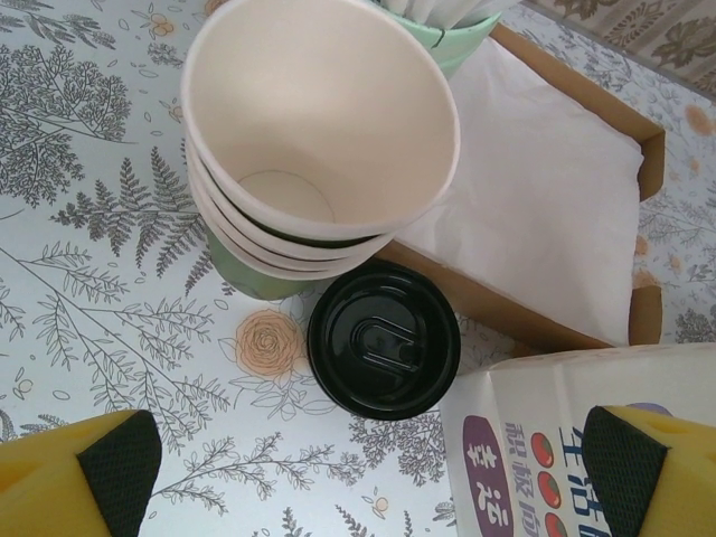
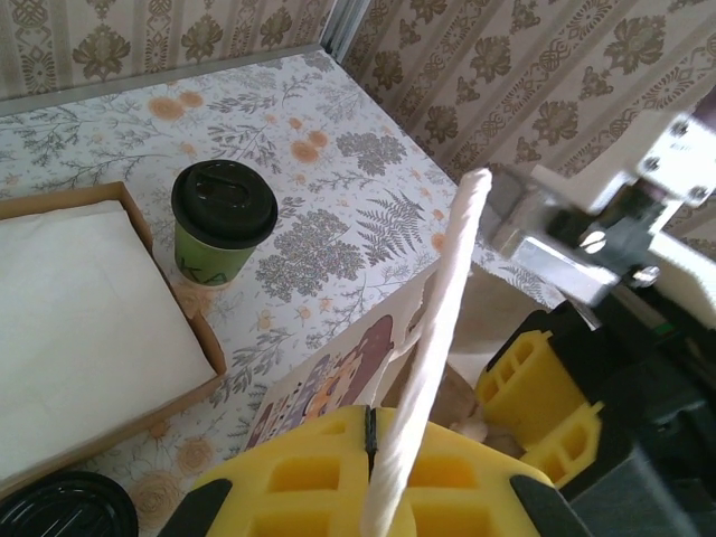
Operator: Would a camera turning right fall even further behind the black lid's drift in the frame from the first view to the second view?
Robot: Yes
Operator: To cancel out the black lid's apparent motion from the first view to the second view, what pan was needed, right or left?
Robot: Left
